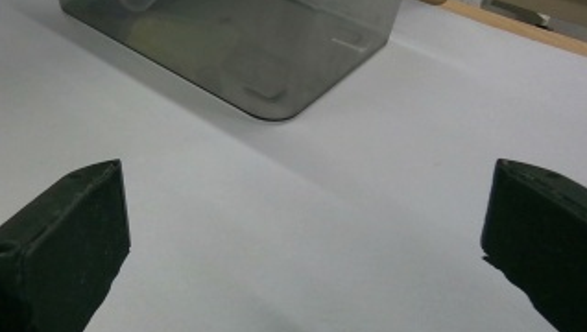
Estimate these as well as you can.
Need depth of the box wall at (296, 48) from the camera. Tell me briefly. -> Roughly 20.5 centimeters.
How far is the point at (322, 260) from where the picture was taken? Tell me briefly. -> Around 17.3 centimeters.
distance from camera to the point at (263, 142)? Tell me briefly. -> Approximately 22.1 centimeters.
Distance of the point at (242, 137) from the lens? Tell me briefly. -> 22.2 centimeters.
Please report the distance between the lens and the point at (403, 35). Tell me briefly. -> It's 33.7 centimeters away.
